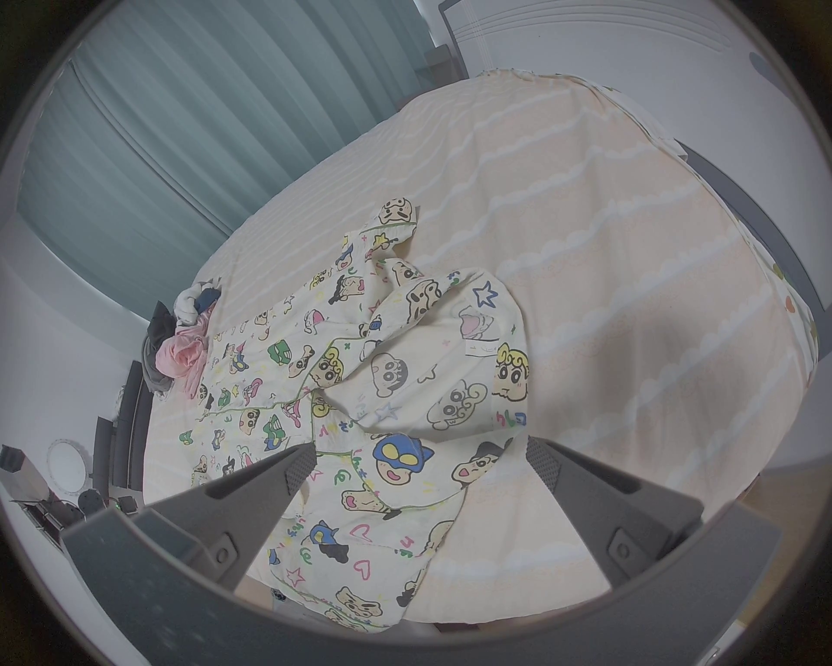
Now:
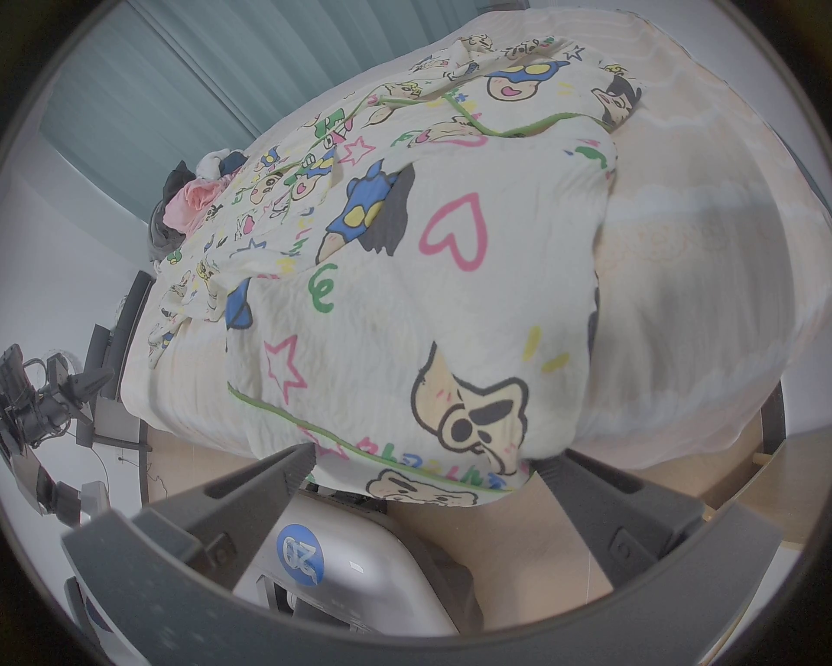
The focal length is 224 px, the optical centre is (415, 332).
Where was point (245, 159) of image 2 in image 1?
[216, 294]
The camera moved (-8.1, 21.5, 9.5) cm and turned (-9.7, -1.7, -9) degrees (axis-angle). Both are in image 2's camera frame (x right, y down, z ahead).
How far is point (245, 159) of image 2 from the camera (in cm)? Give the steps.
In image 1: (216, 294)
Lens distortion: too large to triangulate
Depth by eye: about 49.7 cm
